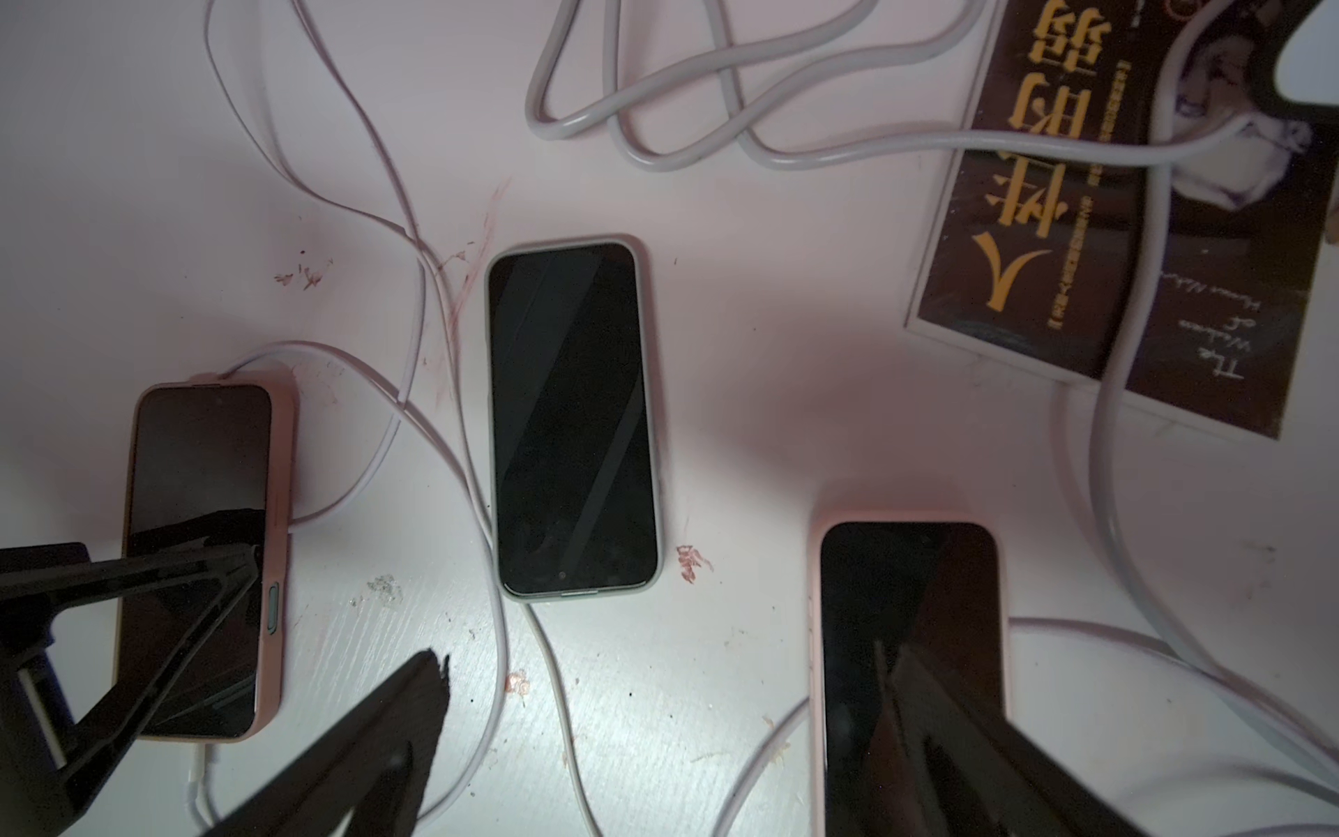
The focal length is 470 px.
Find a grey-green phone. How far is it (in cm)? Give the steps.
Pixel: (573, 420)
Endpoints: (559, 246), (583, 596)
Size in the image = √((583 − 559)² + (596 − 246)²) = 351 px
Actual size ≈ 15.0 cm
Distance = focal length × actual size / size in the image = 470 × 15.0 / 351 = 20.1 cm
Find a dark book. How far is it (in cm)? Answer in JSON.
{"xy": [1131, 217], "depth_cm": 20.1}
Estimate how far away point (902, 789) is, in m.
0.182
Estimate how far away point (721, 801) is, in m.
0.197
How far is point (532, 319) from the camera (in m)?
0.221
